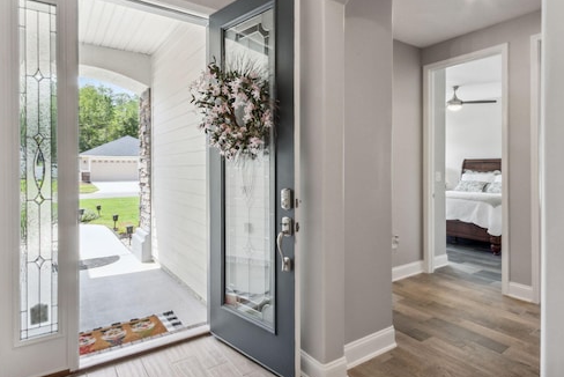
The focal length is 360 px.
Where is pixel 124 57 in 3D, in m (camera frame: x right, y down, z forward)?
(-2.11, -1.77, 4.79)

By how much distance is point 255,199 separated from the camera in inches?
91.1

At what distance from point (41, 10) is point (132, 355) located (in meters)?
2.16

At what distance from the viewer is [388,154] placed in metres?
2.46

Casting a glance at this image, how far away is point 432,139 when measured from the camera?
4203 mm

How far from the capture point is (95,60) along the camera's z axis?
4.53 meters

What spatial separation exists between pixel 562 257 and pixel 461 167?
7.34m

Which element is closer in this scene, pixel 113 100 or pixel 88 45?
pixel 88 45

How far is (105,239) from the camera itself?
18.7ft

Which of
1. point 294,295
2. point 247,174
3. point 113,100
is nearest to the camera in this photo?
point 294,295

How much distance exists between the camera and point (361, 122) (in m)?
2.31

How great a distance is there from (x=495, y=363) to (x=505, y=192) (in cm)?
184

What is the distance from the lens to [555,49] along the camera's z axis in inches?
39.8

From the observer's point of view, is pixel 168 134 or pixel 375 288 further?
pixel 168 134

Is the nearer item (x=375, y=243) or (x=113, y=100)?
(x=375, y=243)

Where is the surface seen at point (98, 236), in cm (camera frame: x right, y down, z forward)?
(-285, 74, 578)

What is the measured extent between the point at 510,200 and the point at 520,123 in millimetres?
770

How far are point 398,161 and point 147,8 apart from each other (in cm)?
292

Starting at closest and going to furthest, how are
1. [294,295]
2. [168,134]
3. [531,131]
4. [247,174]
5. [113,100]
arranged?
1. [294,295]
2. [247,174]
3. [531,131]
4. [168,134]
5. [113,100]

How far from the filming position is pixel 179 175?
13.6ft

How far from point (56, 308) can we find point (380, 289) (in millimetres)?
2013

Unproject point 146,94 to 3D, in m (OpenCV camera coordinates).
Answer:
(-1.97, -1.38, 5.23)

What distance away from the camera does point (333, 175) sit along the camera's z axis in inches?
78.9
